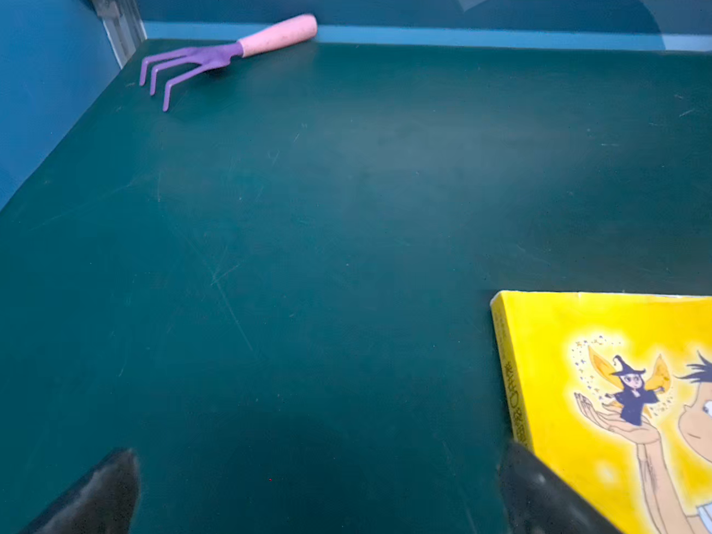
[request] Which one's closer to my fingers, the yellow book at pixel column 680, row 398 or the purple rake at pixel column 219, row 54?
[reply] yellow book
